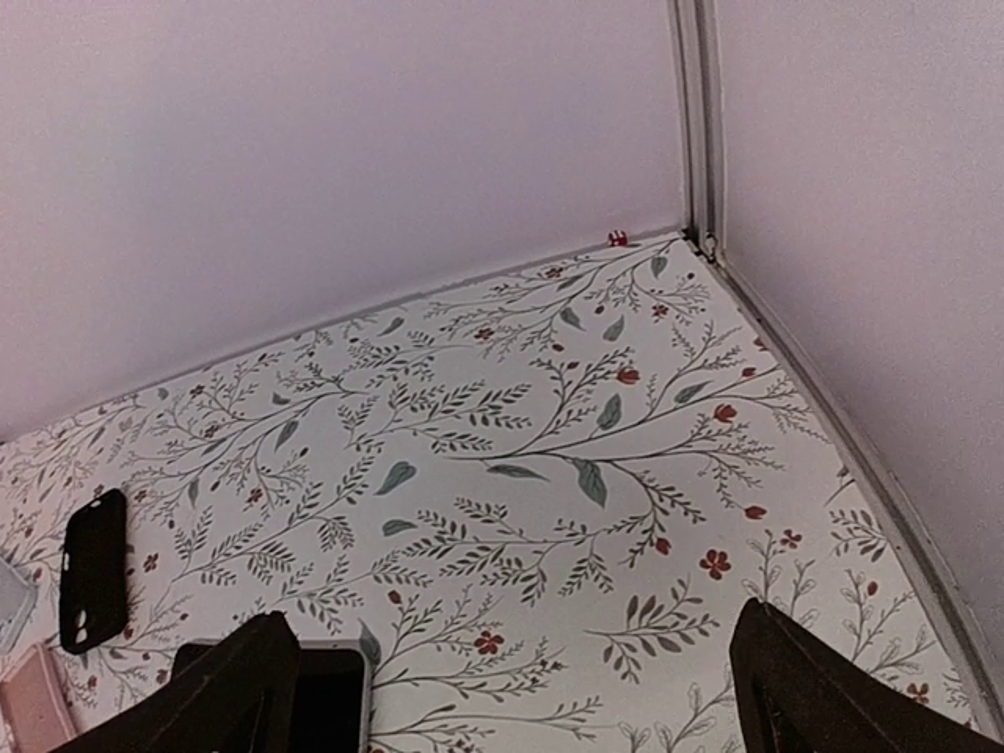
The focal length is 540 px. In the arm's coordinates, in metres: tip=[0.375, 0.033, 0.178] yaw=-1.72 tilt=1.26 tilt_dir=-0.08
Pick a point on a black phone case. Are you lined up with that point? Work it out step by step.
Black phone case: at (91, 581)
Spot straight below the gripper: (589, 743)
Error right in the picture ≈ -0.381 m
Error up in the picture ≈ 0.090 m
Picture right, in the arm's axes = (cos(yaw), sin(yaw)) = (cos(-1.72), sin(-1.72)) = (-0.149, -0.989)
Picture up, in the arm's axes = (-sin(yaw), cos(yaw)) = (0.989, -0.149)
Move = error right × picture right + error up × picture up = -0.381 × (-0.149, -0.989) + 0.090 × (0.989, -0.149) = (0.146, 0.363) m
New position = tip + move = (0.375, 0.033) + (0.146, 0.363) = (0.521, 0.396) m
Distance to move = √(0.146² + 0.363²) = 0.391 m
Lined up (within 0.02 m)? 0.391 ≥ 0.02, so no
